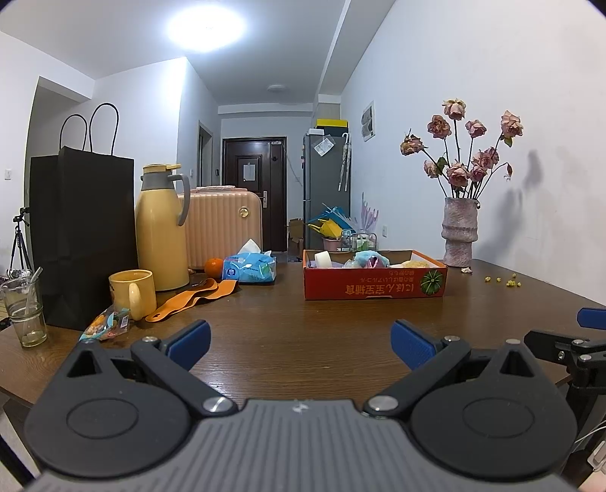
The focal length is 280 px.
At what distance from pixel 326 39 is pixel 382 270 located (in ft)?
9.53

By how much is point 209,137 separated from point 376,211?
10.025 ft

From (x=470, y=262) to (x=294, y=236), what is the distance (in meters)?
3.85

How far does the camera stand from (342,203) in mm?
3386

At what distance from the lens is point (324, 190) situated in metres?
3.35

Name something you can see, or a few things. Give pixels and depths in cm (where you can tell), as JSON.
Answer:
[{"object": "black paper bag", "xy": [83, 235], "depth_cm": 39.4}, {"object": "glass", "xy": [23, 310]}, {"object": "yellow thermos", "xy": [161, 227], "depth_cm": 60.5}, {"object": "yellow mug", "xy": [133, 293], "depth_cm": 41.9}, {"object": "tape roll", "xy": [323, 260], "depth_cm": 65.8}, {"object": "orange strap", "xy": [188, 295], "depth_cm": 57.1}]

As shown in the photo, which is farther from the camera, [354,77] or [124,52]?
[354,77]

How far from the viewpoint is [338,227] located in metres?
2.96

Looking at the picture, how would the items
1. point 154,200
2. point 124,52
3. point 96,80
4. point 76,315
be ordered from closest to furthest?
point 76,315 → point 154,200 → point 124,52 → point 96,80

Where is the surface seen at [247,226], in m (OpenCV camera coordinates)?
(-0.156, -0.075, 0.801)

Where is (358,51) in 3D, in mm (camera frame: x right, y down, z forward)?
(585, -2081, 2343)

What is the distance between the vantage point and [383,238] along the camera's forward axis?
2.27 metres

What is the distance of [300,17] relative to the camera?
194.2 centimetres

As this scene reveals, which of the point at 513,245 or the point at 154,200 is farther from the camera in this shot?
the point at 513,245

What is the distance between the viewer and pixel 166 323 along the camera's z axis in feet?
1.49

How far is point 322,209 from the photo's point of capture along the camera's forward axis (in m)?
3.39

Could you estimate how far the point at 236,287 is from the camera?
67.8cm

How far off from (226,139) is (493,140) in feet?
15.57
